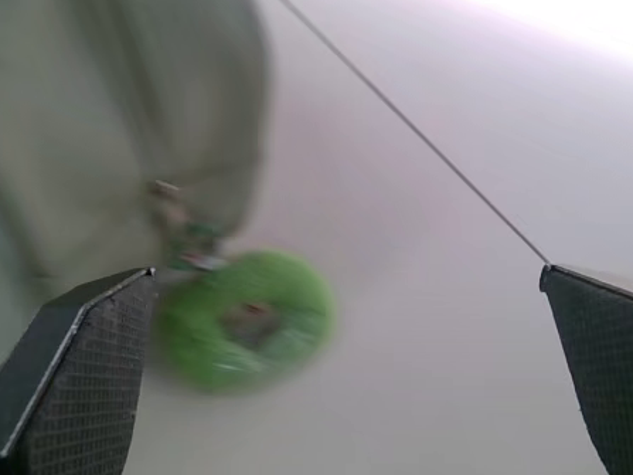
- Is point column 268, row 369 or is point column 50, row 460 the farther one from the camera?
= point column 268, row 369
- Could you estimate how far the green plush keychain at pixel column 244, row 321 is from the camera, in mm? Just the number.
= 212
- In this image, which is closer: point column 282, row 312 or point column 119, row 431?
= point column 119, row 431
- Find the distance between point column 296, row 366 and the camera. Use mm. Just the number.
= 211
- Looking at this photo, what's the depth of point column 95, row 367, in mm? Just the number.
= 71
- Distance of point column 136, row 352 from the lens, in mm? Just the number.
= 88
